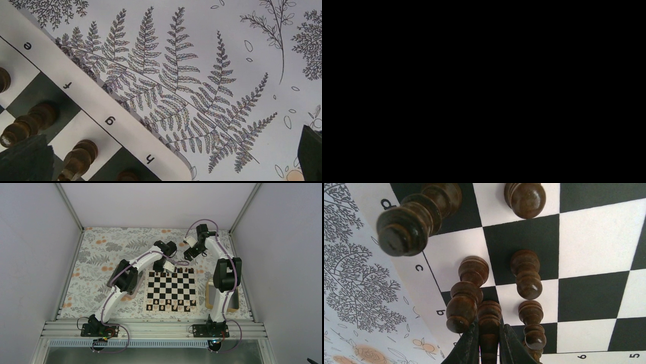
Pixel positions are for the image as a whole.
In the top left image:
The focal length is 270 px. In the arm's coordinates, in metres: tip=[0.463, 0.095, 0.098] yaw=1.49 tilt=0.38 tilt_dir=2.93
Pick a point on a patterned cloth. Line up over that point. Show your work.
Patterned cloth: pixel (286, 25)
Where the gripper would land: (176, 95)
Gap right in the picture ≈ 0.073 m
Gap up in the picture ≈ 0.046 m
Picture right, in the arm's axes = (cos(yaw), sin(yaw)) = (cos(1.49), sin(1.49)) = (0.081, 0.997)
Picture up, in the arm's axes = (-sin(yaw), cos(yaw)) = (-0.997, 0.081)
Move = gap right × picture right + gap up × picture up = 0.073 × (0.081, 0.997) + 0.046 × (-0.997, 0.081) = (-0.040, 0.077) m
Target = tip + move = (0.463, 0.095) + (-0.040, 0.077) = (0.423, 0.172) m
Length of the move = √((-0.040)² + 0.077²) = 0.087 m
Lined up to begin with (within 0.02 m)? 0.087 ≥ 0.02, so no
